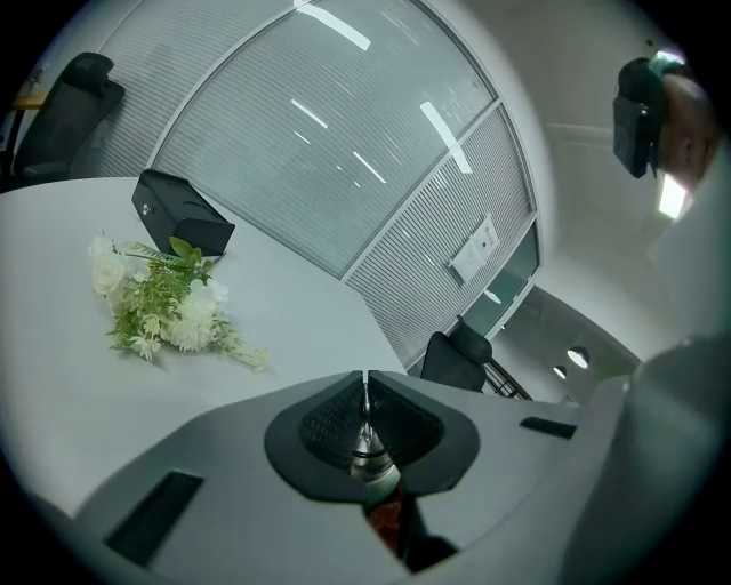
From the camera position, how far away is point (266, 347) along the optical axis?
0.245m

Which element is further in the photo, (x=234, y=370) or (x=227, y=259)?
(x=227, y=259)

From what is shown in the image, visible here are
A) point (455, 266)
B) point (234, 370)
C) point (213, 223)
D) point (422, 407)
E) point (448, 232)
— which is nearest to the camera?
point (422, 407)

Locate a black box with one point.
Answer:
(181, 214)

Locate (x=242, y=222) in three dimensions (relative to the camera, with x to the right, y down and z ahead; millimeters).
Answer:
(-486, -269, 586)

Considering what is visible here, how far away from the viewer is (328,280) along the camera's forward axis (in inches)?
29.55

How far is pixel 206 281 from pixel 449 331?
1.688 meters

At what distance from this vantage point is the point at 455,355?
30.35 inches

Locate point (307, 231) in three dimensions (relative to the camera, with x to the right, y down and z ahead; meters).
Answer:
(-0.255, -0.262, 0.742)

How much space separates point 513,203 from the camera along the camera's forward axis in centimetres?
105.0

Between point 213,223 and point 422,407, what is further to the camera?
point 213,223

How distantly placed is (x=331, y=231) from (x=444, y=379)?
882mm

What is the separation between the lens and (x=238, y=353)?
0.612ft

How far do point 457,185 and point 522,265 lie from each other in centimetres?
144.1

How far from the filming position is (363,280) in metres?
0.951

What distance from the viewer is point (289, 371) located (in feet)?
0.786

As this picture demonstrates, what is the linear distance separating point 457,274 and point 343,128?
3.715ft

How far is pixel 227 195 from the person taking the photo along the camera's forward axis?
554mm
